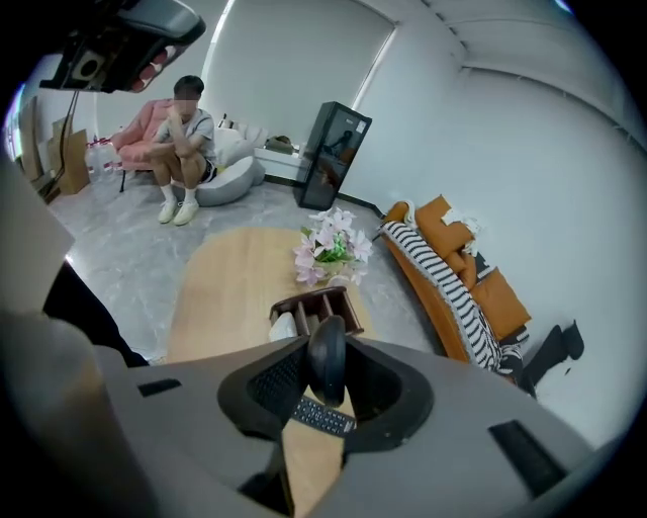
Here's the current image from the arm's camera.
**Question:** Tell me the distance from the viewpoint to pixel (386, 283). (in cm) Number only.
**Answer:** 130

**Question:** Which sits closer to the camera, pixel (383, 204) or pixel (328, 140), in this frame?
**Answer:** pixel (328, 140)

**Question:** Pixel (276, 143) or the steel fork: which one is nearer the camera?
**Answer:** Steel fork not visible.

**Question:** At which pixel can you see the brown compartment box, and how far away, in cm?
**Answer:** (315, 307), 32cm

